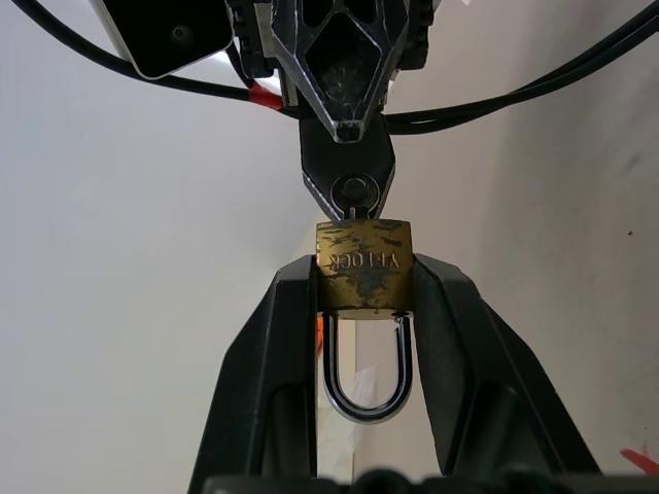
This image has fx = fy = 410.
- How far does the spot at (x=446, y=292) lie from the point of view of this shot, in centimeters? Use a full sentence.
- Relative to the camera, the spot at (x=446, y=292) sits at a depth of 7.7 cm.
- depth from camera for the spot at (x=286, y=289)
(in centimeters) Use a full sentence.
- The spot at (x=286, y=289) appears at a camera distance of 7.9 cm.
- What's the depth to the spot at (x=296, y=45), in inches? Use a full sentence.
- The spot at (x=296, y=45) appears at a camera distance of 3.2 in.
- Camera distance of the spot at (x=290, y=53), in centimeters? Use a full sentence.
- From the viewpoint of this photo, the spot at (x=290, y=53) is 8.1 cm away.
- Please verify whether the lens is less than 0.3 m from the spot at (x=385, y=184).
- Yes.
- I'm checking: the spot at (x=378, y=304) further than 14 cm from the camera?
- No.
